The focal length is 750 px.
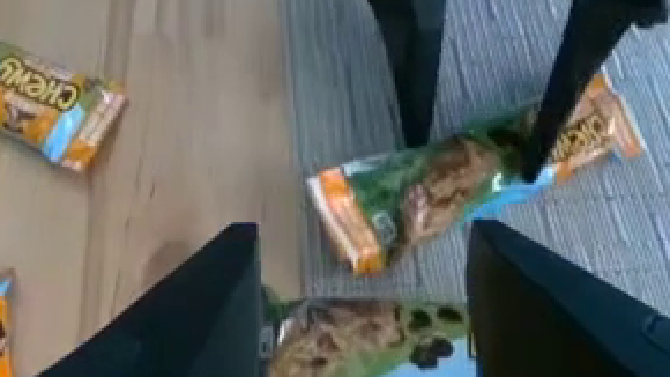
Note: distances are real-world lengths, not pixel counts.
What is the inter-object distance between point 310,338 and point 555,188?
12.1 cm

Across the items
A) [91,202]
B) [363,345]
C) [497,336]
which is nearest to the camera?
[497,336]

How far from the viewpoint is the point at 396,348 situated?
25.5 centimetres

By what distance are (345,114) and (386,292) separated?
0.250 feet

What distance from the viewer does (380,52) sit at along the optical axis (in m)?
0.326

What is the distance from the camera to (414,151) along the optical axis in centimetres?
28.8

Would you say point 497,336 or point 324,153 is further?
point 324,153

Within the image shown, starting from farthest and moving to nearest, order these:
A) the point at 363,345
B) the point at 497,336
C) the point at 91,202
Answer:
the point at 91,202 → the point at 363,345 → the point at 497,336

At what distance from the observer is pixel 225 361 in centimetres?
8.1

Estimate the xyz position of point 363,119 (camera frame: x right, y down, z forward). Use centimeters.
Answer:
(1.1, -2.9, 31.0)

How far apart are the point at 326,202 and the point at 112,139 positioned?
0.090 metres

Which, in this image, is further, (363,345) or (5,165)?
(5,165)

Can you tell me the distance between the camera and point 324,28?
12.92 inches

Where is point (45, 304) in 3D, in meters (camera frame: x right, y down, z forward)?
(-0.101, 0.040, 0.260)

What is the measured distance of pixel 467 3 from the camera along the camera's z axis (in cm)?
34.5

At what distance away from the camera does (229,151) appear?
295 millimetres

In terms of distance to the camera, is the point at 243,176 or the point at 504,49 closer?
the point at 243,176

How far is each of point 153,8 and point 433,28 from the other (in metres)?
0.124

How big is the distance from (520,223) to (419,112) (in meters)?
0.058

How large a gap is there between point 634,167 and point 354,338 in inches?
5.66

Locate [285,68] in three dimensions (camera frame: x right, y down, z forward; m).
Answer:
(-0.021, -0.051, 0.316)

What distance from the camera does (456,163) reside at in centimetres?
28.4

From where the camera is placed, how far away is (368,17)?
334 millimetres
